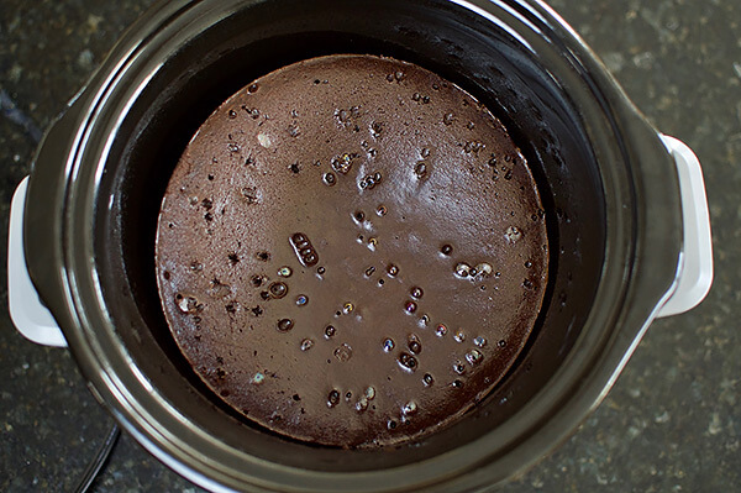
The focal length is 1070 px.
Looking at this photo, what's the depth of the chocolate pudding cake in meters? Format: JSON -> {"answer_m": 0.538}
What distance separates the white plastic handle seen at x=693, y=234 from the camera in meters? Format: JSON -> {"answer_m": 0.484}
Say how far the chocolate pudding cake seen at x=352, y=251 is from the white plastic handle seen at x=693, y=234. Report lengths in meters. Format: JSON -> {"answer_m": 0.164}
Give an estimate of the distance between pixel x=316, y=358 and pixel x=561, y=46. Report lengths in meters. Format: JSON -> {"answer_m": 0.190}
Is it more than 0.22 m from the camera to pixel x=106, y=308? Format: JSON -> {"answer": true}
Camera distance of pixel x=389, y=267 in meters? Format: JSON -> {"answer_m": 0.536}
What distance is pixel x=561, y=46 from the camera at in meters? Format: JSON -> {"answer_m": 0.482}
